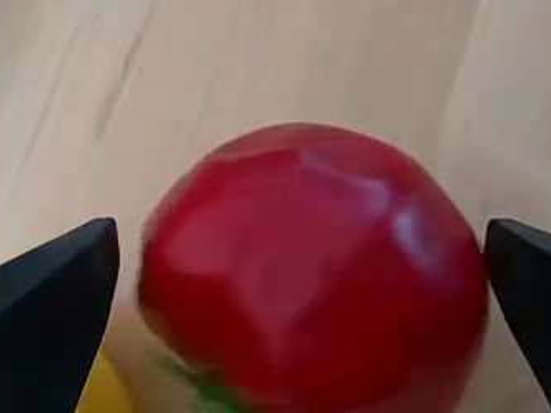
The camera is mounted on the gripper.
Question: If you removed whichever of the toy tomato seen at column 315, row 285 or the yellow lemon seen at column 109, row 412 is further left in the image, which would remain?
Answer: the toy tomato

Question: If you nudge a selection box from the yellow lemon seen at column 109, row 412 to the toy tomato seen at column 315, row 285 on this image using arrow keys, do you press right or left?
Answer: right

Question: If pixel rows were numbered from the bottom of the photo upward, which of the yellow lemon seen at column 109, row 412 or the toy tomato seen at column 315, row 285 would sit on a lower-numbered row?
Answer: the yellow lemon

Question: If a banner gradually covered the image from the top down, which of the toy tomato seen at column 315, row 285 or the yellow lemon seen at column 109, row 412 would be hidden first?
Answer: the toy tomato

